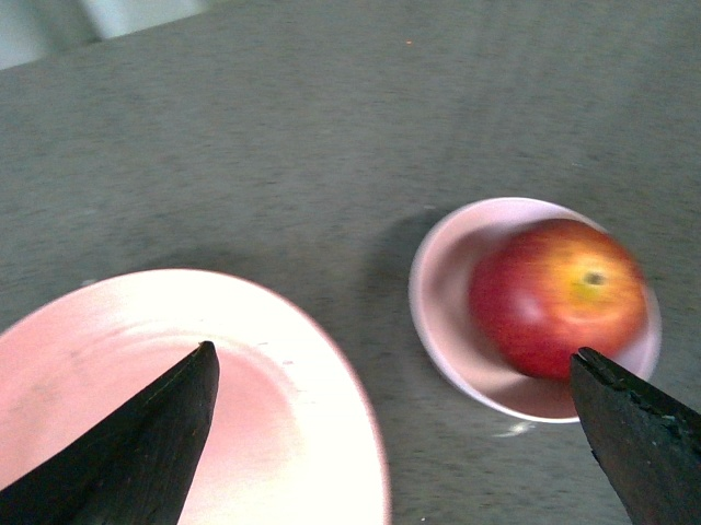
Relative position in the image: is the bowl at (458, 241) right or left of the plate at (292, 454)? right
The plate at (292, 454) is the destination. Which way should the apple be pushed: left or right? left
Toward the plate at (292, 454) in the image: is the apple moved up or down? down
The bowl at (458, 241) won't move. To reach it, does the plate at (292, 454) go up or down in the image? up
